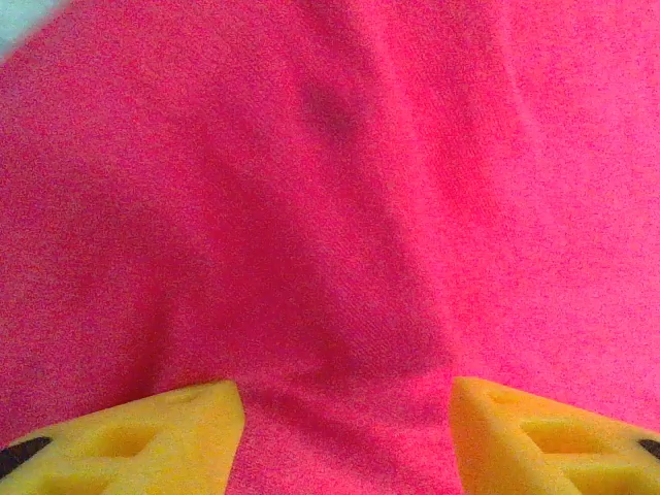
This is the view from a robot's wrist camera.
> Which way should you move, and how far in each direction, so you point directly at the red cloth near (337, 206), in metres? Reply in plain English.
0.001 m to the left and 0.041 m up, then it's aligned.
> Tell me the distance from the viewpoint to the red cloth. I need it in metres. Tell me briefly.
Somewhere near 0.089 m.
